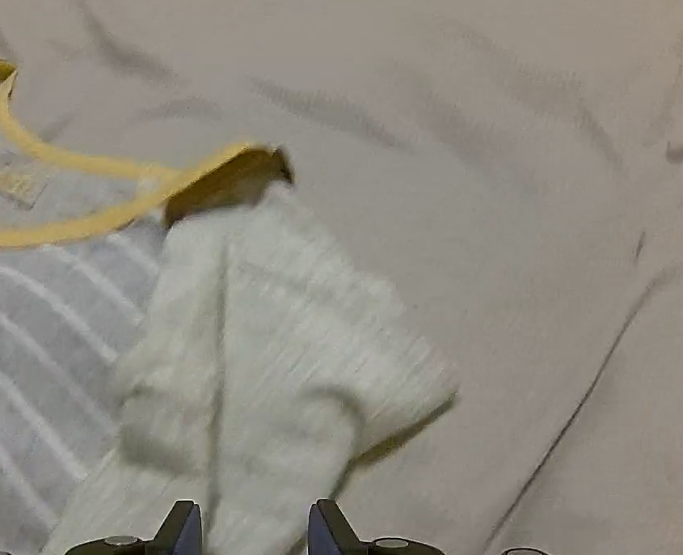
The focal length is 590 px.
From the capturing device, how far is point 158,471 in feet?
0.47

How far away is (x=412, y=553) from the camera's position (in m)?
0.09

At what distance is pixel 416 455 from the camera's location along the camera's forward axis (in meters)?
0.17

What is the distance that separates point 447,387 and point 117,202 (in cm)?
14.6

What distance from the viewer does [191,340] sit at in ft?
0.56

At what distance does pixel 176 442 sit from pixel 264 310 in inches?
2.13

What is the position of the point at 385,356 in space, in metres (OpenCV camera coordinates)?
(0.013, 0.023, 0.180)

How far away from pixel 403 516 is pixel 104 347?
112 millimetres

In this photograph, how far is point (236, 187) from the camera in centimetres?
21.8

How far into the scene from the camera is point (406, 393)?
0.17 metres

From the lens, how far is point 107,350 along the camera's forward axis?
0.19m

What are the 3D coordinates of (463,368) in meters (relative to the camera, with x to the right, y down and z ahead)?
(0.039, 0.028, 0.187)

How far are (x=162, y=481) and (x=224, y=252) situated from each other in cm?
8.2

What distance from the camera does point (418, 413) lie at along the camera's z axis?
0.17 metres

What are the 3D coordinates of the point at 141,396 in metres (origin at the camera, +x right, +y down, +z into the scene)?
(-0.054, 0.031, 0.153)

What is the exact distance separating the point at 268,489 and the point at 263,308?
6.0cm

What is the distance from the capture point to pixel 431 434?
175mm

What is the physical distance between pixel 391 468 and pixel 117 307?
0.354ft
